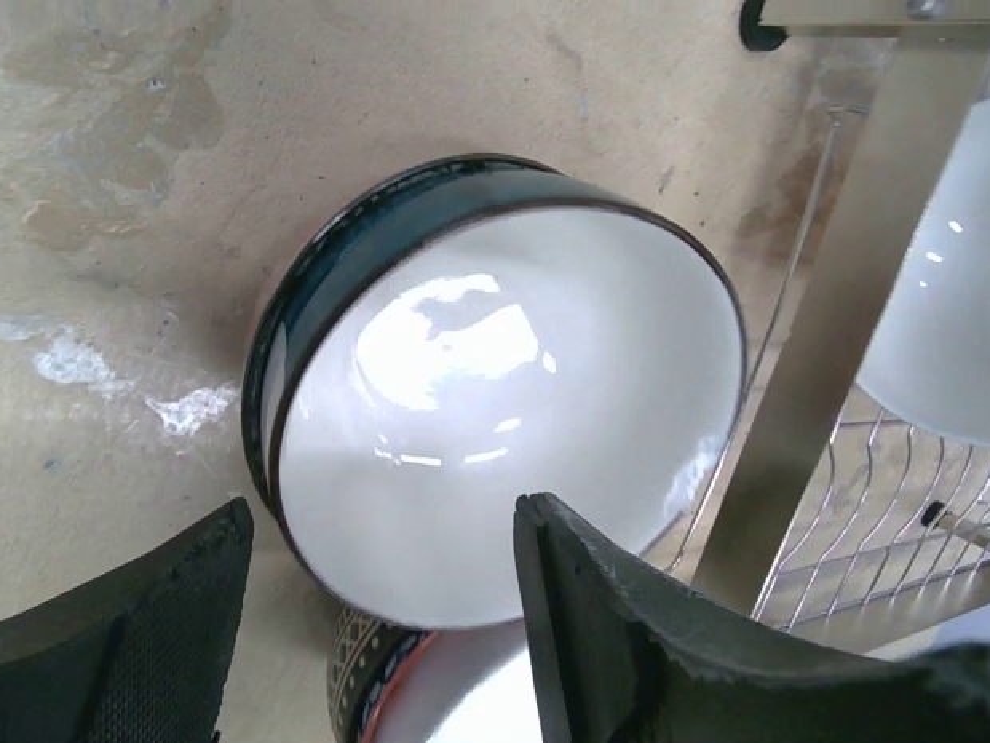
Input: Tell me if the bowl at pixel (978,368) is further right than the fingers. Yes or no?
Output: Yes
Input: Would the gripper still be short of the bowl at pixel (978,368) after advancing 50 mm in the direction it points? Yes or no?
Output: Yes
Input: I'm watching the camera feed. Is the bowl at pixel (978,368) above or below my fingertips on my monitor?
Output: Above
